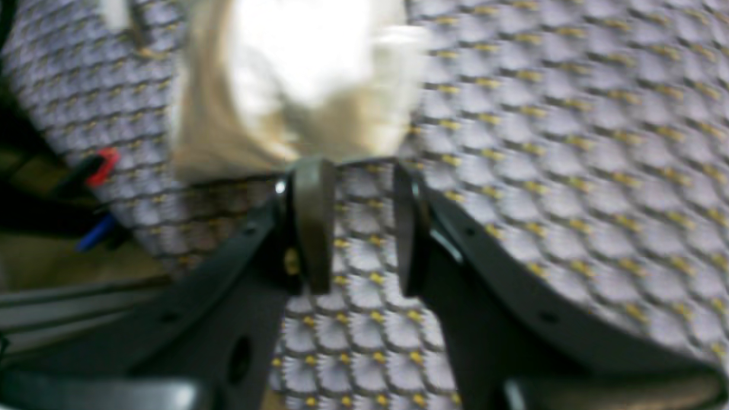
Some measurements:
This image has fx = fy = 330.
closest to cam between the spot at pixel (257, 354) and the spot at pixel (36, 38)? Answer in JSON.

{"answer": "spot at pixel (257, 354)"}

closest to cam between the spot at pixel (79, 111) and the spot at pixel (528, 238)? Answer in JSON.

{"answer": "spot at pixel (528, 238)"}

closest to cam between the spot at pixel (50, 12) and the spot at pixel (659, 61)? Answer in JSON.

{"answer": "spot at pixel (659, 61)"}

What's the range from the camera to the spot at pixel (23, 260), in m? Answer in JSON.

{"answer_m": 1.281}

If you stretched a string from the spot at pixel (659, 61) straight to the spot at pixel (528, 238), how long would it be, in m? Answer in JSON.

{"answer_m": 0.147}

